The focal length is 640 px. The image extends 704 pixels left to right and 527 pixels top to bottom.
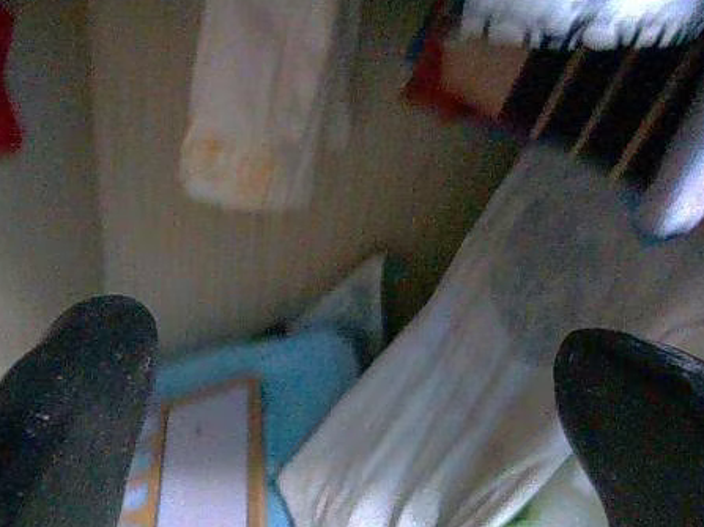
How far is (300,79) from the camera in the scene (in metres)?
0.376

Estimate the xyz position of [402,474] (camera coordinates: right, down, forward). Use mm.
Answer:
(36, 150, 450)

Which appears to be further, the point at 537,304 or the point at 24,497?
the point at 537,304

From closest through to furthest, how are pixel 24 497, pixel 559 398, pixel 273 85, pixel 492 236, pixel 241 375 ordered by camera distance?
1. pixel 24 497
2. pixel 559 398
3. pixel 273 85
4. pixel 492 236
5. pixel 241 375

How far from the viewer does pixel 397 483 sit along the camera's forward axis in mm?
449

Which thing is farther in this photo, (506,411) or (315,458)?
(315,458)

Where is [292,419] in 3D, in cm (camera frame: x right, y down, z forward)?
(-5.6, 14.5, 58.6)

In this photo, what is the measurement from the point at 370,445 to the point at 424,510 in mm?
72

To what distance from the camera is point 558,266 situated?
41.4 centimetres

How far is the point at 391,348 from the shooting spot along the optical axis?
508 mm

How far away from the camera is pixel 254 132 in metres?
0.388

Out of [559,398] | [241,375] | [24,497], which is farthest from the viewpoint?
[241,375]

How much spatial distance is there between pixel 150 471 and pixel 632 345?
546 mm

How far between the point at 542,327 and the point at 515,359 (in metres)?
0.028

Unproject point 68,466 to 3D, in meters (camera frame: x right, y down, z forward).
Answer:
(-0.030, 0.022, 0.065)

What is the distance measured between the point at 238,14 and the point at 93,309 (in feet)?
0.981

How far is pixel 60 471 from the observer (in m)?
0.064

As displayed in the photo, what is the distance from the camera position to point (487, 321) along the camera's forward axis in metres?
0.452

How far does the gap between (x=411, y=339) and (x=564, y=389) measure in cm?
39.6

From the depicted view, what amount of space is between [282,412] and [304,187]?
26.1 cm

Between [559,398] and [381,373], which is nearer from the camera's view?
[559,398]

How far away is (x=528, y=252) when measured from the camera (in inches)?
17.45

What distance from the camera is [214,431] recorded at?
570mm
